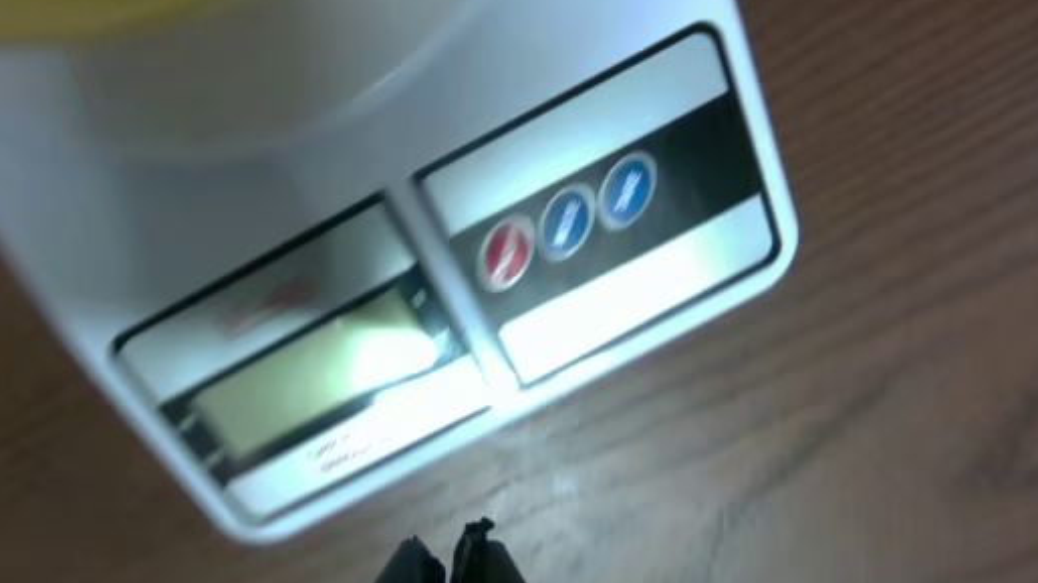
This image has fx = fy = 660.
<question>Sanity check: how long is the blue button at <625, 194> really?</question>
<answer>1.7 cm, roughly.</answer>
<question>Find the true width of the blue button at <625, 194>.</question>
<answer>Just about 1.1 cm.</answer>
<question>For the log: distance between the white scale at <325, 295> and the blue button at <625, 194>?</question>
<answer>It's about 6.7 cm.</answer>
